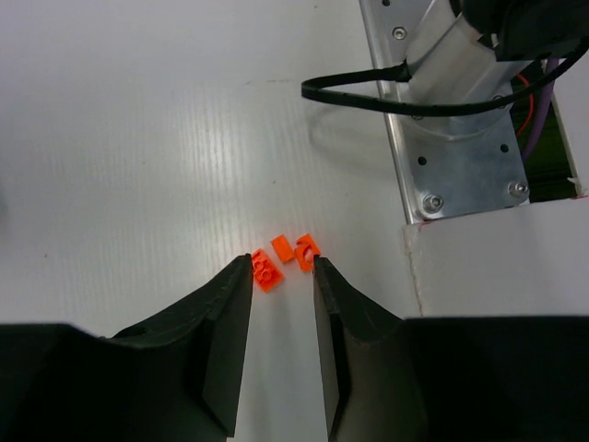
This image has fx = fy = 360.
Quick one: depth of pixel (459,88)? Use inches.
8.2
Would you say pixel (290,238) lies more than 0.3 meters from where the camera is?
No.
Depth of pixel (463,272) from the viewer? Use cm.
23.9
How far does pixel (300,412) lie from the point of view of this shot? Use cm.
22.5
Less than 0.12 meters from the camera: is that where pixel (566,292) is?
No.
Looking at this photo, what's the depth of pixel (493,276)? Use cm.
23.9
